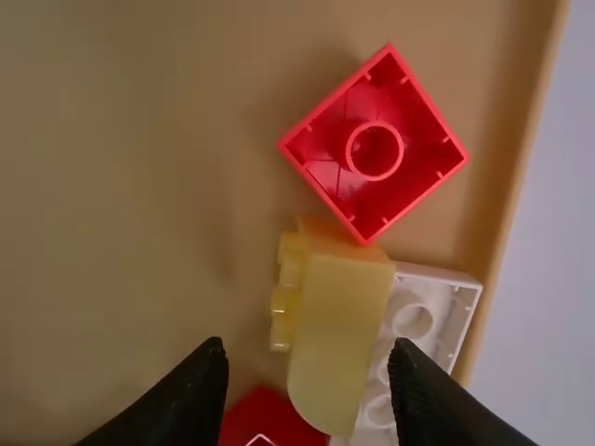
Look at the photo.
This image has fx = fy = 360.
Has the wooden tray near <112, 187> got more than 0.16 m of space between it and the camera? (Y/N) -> N
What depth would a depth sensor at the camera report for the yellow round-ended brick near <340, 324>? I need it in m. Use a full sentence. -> The photo places the yellow round-ended brick near <340, 324> at a depth of 0.084 m.
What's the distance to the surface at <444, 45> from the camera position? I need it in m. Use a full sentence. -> From the viewpoint of this photo, the surface at <444, 45> is 0.094 m away.
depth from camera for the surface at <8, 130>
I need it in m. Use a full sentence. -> The surface at <8, 130> lies at roughly 0.092 m from the camera.
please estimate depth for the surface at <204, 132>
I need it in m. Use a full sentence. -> The distance from the camera to the surface at <204, 132> is 0.096 m.
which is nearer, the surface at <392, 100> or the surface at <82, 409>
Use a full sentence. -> Of the surface at <392, 100> and the surface at <82, 409>, the shallower in depth is the surface at <392, 100>.
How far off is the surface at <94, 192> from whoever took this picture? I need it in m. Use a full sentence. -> Seen from the camera, the surface at <94, 192> lies at a depth of 0.098 m.
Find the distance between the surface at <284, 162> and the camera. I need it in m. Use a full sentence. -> The camera is separated from the surface at <284, 162> by 0.100 m.
